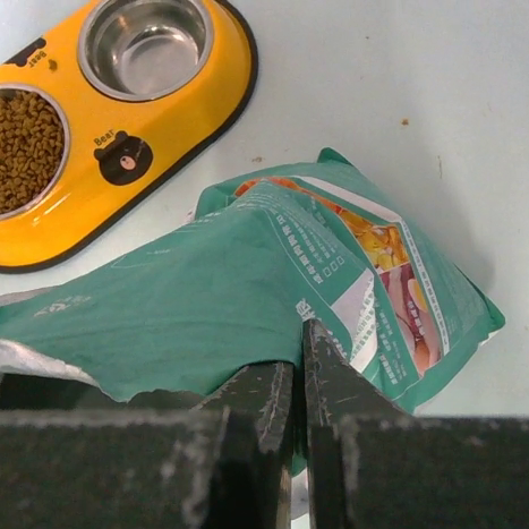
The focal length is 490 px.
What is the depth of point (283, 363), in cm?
10.6
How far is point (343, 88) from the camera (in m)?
0.499
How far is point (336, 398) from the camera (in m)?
0.086
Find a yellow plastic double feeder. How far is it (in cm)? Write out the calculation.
Location: (141, 68)
Opposite edges: (29, 45), (143, 197)
Size in pixels = sqrt((143 - 29)**2 + (197 - 45)**2) = 190 px
Real size ~ 18.9 cm
Distance = focal length * real size / size in pixels = 490 * 18.9 / 190 = 48.7 cm
